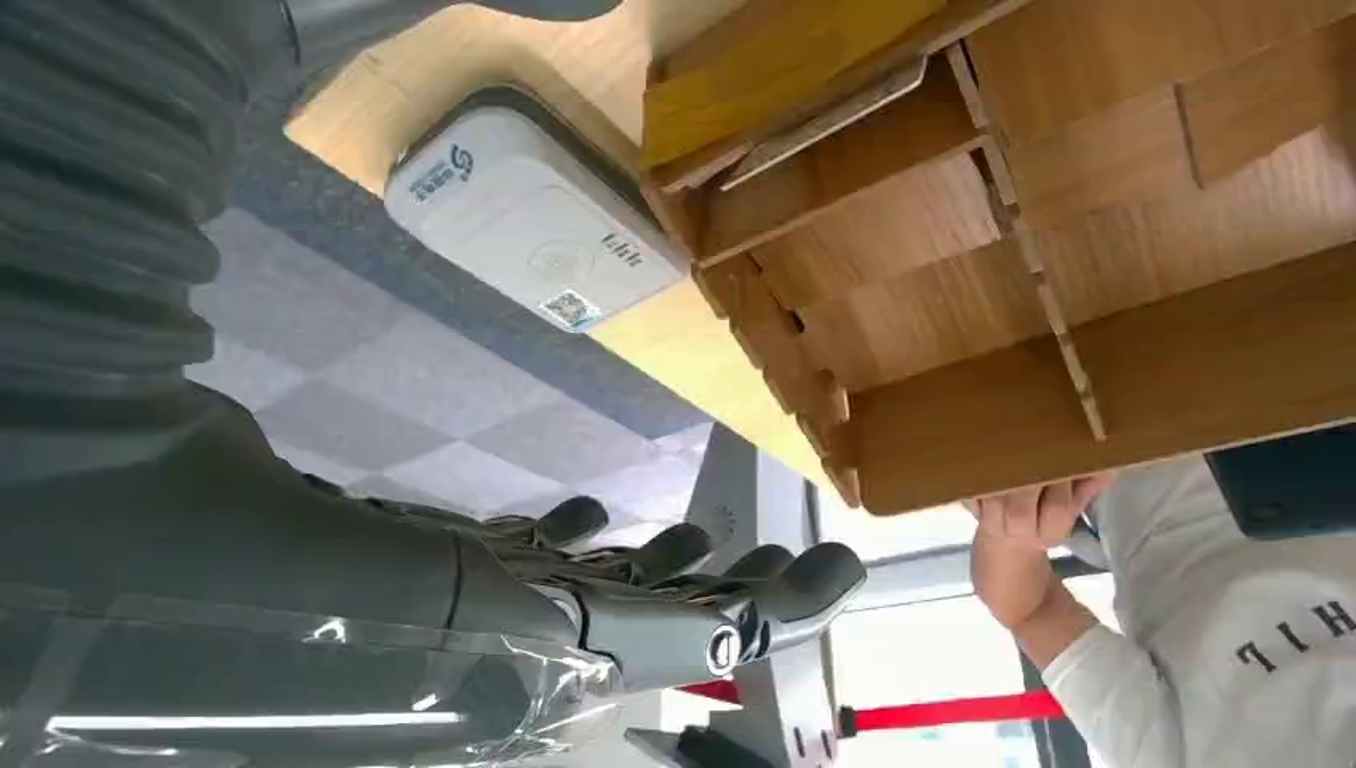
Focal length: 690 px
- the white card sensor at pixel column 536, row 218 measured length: 12.0 centimeters
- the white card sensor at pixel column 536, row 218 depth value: 29.4 centimeters
